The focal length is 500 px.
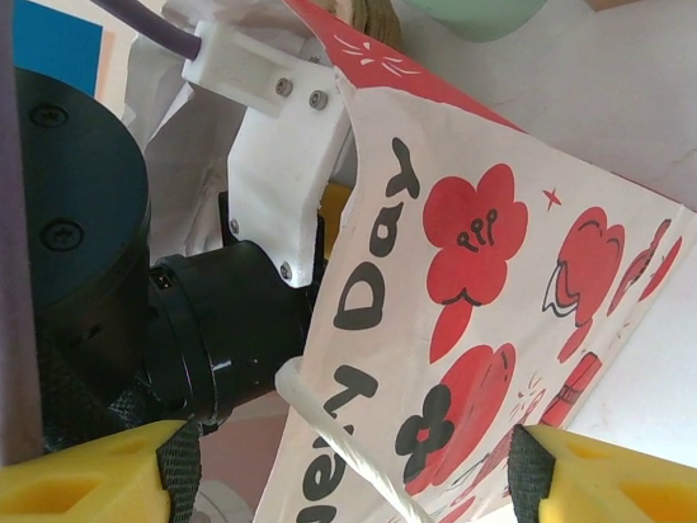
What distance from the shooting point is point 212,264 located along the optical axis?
0.546 ft

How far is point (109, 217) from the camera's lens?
8.1 centimetres

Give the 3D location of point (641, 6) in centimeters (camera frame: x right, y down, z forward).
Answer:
(17.4, -15.1, 29.5)

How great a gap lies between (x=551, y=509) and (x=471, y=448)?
0.399ft

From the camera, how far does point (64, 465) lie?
7.2cm

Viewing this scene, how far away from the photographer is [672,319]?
274 millimetres

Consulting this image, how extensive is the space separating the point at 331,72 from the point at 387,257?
0.06 metres

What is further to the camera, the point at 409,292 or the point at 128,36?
the point at 128,36

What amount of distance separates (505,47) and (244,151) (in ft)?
0.88

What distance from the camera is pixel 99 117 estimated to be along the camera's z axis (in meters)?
0.09

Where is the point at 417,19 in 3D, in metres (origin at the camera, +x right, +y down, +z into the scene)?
(0.058, -0.205, 0.423)

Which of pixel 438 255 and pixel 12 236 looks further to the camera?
pixel 438 255

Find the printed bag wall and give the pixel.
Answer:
(476, 278)

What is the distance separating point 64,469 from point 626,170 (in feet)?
1.04

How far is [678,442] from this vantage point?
0.881 ft

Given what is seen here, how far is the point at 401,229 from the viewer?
0.380 feet

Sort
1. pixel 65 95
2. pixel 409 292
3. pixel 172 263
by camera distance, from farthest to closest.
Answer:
1. pixel 172 263
2. pixel 409 292
3. pixel 65 95

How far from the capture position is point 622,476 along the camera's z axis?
0.07m
